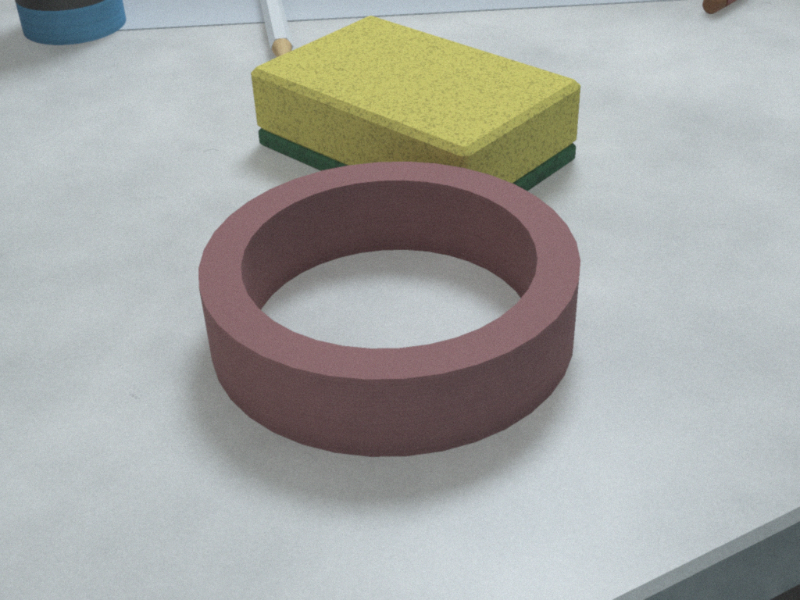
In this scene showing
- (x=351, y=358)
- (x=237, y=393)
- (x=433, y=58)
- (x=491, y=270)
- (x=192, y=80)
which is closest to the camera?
(x=351, y=358)

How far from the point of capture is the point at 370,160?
336 mm

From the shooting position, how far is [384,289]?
11.92 inches

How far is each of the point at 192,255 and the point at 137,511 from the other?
10.2cm

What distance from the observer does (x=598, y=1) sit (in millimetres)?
470

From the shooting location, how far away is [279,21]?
44.0 cm

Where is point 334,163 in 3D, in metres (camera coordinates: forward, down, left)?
(0.351, -0.045, 0.022)

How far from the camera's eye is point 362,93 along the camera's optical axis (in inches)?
13.34

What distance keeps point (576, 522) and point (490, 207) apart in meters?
0.099

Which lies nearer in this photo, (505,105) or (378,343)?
(378,343)

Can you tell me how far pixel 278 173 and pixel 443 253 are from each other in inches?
2.91

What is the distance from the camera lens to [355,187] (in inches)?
11.97

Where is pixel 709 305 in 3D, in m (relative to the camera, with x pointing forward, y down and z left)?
(0.292, 0.002, -0.085)

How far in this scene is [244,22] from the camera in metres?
0.464

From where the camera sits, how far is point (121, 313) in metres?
0.297

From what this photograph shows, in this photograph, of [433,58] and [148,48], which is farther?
[148,48]

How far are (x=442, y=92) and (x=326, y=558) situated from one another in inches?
6.58
